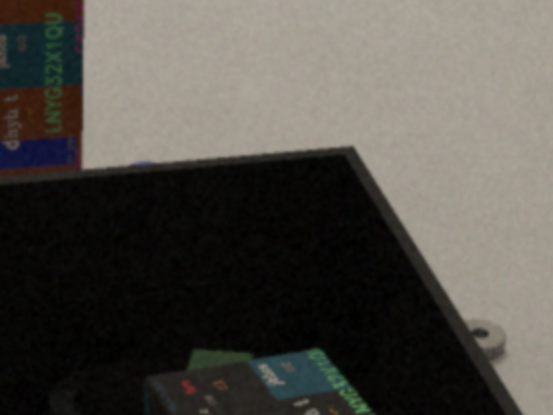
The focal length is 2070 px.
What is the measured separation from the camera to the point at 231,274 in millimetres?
971

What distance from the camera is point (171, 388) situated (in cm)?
82.5

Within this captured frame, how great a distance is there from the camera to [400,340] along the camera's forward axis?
0.901m

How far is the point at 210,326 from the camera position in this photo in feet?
3.225

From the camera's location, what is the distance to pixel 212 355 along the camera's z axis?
0.897 meters
